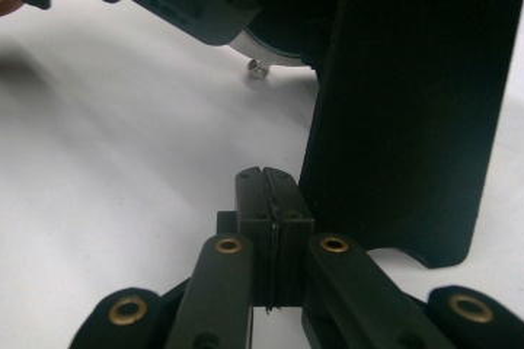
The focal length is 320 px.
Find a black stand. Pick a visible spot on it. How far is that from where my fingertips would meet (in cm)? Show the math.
Where the fingertips would meet: pixel (260, 192), depth: about 11.2 cm
Black stand: pixel (408, 124), depth: about 10.4 cm
Forward = object depth - fingertip depth = 10.4 - 11.2 = -0.8 cm
Right of the fingertips: about 4.9 cm
Down from the fingertips: about -2.3 cm
Straight-line distance = sqrt(forward^2 + right^2 + down^2) = sqrt((-0.8)^2 + 4.9^2 + (-2.3)^2) = 5.5 cm
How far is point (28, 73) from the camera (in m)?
0.176
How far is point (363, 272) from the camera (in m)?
0.061
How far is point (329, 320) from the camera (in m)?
0.066
